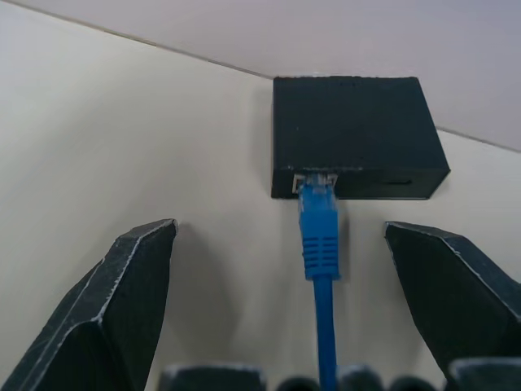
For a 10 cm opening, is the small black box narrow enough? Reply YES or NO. YES
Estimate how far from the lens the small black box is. 10.2 cm
